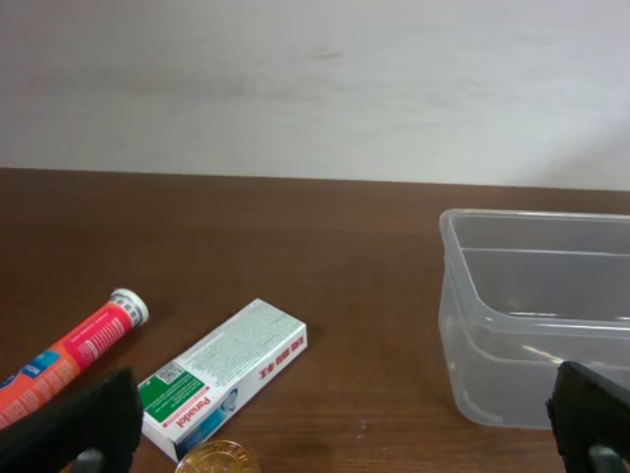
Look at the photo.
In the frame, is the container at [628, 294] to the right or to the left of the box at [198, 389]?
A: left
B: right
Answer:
B
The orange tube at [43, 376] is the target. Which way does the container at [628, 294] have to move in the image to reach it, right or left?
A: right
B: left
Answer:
B
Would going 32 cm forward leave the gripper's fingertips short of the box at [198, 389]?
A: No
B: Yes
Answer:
A
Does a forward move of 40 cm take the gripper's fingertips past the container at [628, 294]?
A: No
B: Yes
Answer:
B
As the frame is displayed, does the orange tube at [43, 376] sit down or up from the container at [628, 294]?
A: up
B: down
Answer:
B
